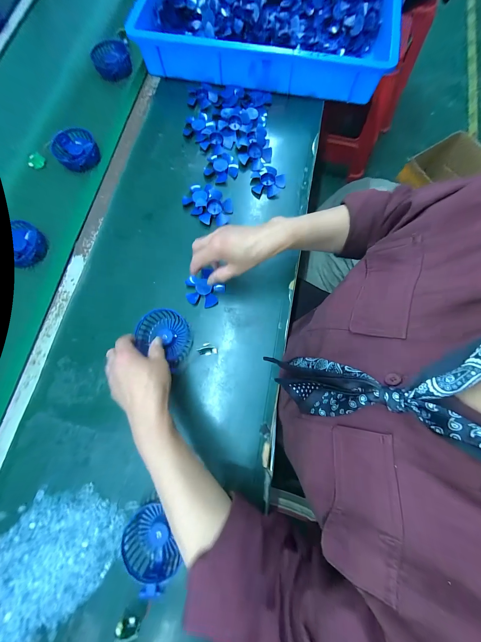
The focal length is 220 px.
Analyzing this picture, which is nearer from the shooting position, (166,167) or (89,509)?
(89,509)

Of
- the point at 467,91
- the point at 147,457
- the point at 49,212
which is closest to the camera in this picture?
the point at 147,457

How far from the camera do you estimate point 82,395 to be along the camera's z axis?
37.3cm

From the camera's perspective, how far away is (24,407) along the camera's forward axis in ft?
1.170

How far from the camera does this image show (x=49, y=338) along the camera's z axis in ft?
1.311

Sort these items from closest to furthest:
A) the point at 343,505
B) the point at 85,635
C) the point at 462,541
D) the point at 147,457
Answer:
the point at 462,541, the point at 343,505, the point at 147,457, the point at 85,635

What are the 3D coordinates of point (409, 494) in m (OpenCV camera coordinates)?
(0.123, 0.127, 0.164)

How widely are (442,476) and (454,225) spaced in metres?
0.201

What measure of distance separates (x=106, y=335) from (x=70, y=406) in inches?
4.96

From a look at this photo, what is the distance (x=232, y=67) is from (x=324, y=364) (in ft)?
2.153

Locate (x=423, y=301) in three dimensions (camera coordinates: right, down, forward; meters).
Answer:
(0.162, -0.018, 0.199)

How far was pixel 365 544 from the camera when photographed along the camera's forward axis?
167mm

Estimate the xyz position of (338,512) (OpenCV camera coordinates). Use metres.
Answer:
(0.083, 0.162, 0.191)

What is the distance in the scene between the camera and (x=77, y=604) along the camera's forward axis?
0.298 metres

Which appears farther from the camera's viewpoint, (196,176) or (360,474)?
(196,176)

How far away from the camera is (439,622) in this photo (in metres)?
0.123

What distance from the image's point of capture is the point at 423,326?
197mm

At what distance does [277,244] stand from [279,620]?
37.7 cm

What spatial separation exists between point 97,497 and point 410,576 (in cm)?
38.9

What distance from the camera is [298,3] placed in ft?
1.809

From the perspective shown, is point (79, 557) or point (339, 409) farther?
point (79, 557)

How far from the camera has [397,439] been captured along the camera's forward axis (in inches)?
7.09

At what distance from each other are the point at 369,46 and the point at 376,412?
0.819 m
